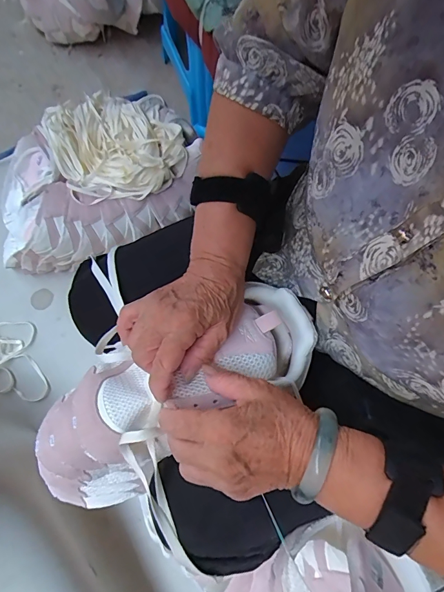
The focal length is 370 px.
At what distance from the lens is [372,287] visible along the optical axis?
24.4 cm

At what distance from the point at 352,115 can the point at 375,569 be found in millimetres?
397

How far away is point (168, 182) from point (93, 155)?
0.578ft

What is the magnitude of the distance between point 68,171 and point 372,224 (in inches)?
25.92

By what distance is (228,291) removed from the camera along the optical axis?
31.6 centimetres

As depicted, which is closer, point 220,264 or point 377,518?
point 377,518

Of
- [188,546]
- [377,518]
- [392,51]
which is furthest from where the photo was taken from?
[188,546]

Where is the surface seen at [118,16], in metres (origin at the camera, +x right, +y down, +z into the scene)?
(-0.254, -0.686, 0.910)

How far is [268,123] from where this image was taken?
0.306 metres

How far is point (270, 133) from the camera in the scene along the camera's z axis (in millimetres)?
310

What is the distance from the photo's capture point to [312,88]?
0.964 feet

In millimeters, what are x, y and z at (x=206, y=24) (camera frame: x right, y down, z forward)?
(-26, -467, 639)

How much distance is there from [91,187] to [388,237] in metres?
0.616

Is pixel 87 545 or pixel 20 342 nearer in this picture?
pixel 87 545

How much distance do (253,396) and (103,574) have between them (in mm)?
602

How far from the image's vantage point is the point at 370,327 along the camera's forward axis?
10.02 inches

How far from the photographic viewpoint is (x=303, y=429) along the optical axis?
0.253m

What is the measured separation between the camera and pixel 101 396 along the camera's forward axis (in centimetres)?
32.4

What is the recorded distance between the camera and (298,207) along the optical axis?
0.379 m

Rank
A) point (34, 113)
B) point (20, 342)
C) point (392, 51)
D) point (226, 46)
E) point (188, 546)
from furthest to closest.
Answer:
point (34, 113), point (20, 342), point (188, 546), point (226, 46), point (392, 51)

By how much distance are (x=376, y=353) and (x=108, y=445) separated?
230 millimetres

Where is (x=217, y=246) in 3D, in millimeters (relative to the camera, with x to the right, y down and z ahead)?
(-4, -42, 313)

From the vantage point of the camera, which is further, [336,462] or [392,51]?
[336,462]
